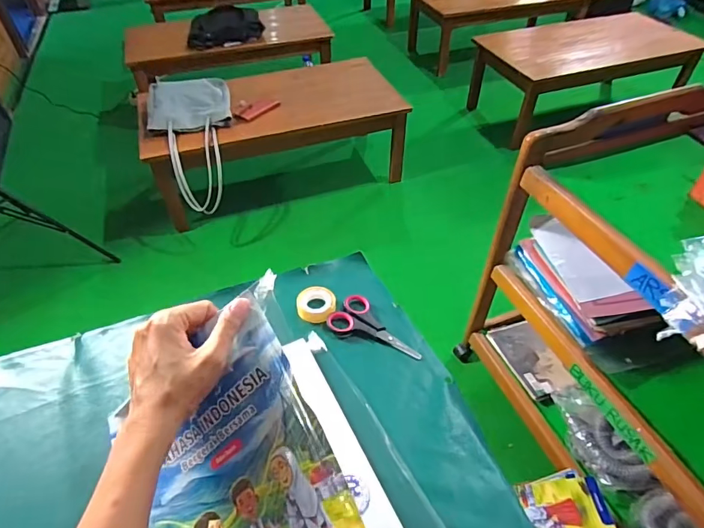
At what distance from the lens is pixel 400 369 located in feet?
1.585

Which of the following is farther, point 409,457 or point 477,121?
point 477,121

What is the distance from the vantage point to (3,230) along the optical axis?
1.678 m

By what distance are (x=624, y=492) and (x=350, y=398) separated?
2.802 feet

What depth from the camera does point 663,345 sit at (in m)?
0.821

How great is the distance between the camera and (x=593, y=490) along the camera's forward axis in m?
0.812

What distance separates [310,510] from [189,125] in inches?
57.77

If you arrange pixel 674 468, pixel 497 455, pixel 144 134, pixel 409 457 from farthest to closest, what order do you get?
pixel 144 134
pixel 497 455
pixel 674 468
pixel 409 457

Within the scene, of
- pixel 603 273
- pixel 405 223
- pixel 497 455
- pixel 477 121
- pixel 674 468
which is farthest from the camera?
pixel 477 121

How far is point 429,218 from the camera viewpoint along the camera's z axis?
1824 millimetres

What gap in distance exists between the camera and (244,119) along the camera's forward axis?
1.575 metres

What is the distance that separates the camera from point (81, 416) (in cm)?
44.5

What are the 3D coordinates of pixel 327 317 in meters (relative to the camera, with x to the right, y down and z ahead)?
(-0.028, 0.062, 0.519)

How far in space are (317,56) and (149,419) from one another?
2.107 meters

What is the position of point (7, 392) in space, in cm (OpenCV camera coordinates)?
(-36.1, 13.5, 46.4)

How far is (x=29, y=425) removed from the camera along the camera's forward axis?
1.430 ft

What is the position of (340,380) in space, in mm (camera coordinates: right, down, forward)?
(-12, 122, 466)

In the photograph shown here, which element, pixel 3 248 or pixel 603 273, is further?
pixel 3 248

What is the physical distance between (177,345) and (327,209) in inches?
58.24

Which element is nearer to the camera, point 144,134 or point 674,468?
point 674,468

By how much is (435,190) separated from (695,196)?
1.045 metres

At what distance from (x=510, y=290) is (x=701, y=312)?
43.8 centimetres

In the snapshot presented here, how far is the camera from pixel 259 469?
35.5 cm
